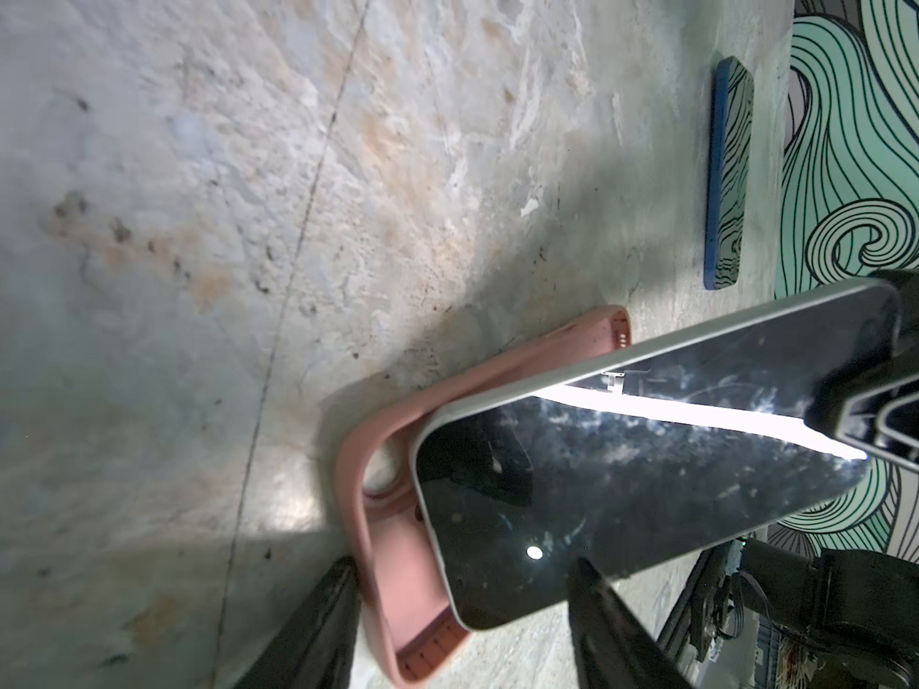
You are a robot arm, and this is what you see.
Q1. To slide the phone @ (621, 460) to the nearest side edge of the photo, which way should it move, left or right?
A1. right

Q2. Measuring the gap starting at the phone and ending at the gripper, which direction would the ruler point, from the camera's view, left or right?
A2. left

